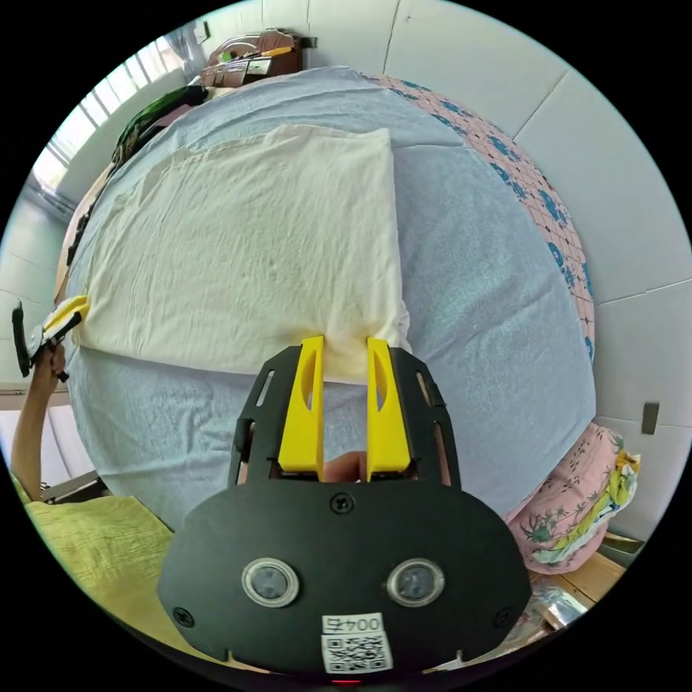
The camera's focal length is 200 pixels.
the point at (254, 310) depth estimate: 22 cm
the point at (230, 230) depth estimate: 22 cm
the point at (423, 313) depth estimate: 22 cm
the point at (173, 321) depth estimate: 21 cm
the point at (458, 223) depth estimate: 23 cm
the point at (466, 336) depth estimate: 22 cm
